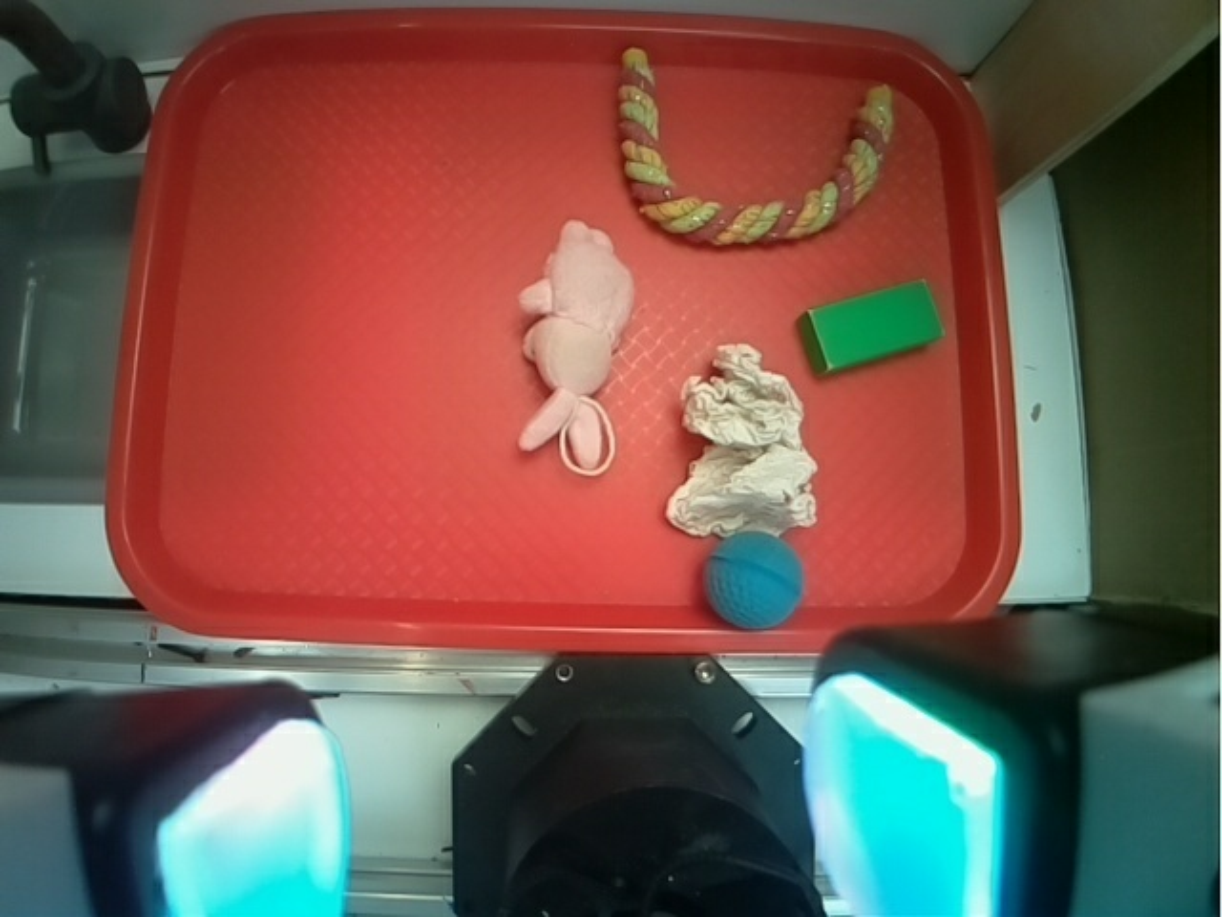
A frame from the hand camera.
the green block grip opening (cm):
3
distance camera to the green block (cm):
28
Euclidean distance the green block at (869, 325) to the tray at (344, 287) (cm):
24
